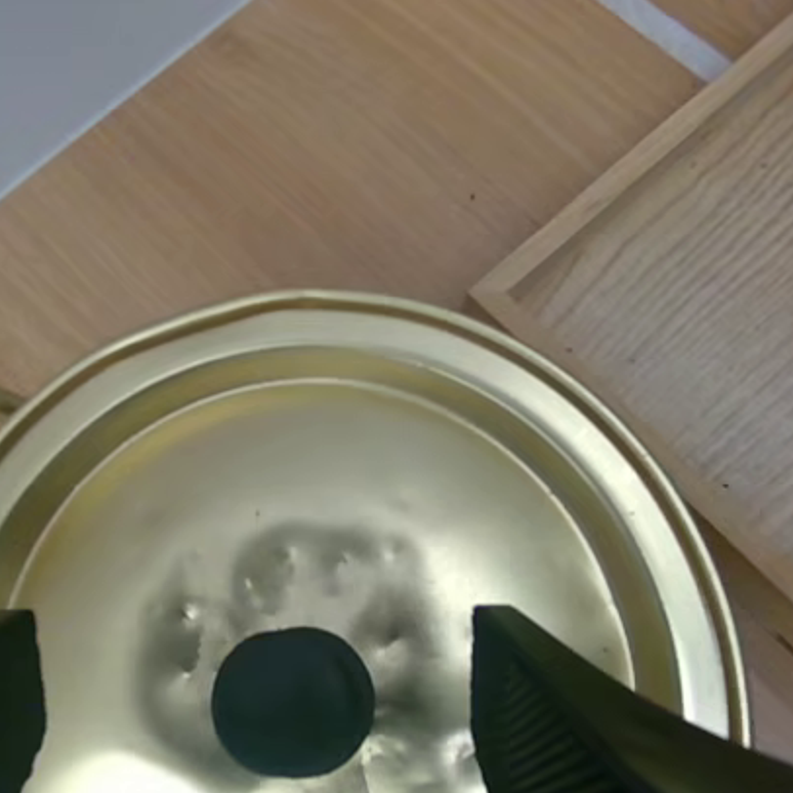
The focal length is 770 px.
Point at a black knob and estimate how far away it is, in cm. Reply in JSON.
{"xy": [293, 700], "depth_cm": 12.9}
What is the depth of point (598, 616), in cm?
15.1
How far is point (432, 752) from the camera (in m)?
0.144
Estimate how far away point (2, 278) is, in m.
0.262
